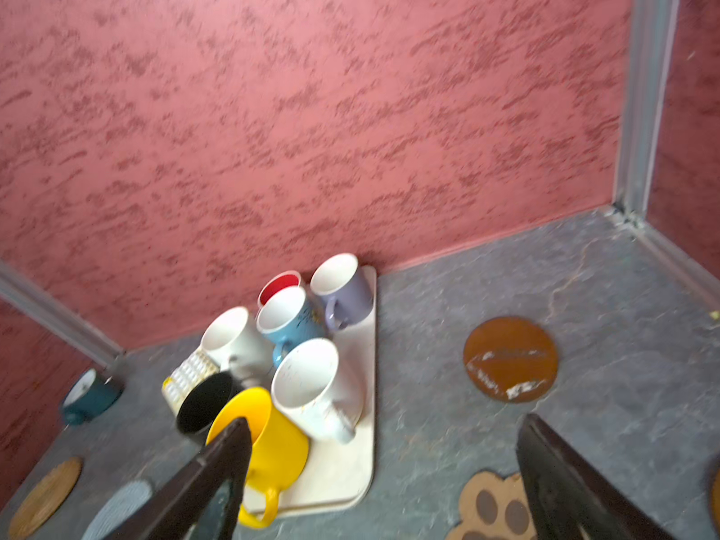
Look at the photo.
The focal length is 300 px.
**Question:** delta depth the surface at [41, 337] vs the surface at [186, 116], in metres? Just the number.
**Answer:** 0.271

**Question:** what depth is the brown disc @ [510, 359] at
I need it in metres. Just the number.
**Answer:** 0.365

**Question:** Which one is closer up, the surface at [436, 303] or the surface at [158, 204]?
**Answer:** surface at [436, 303]

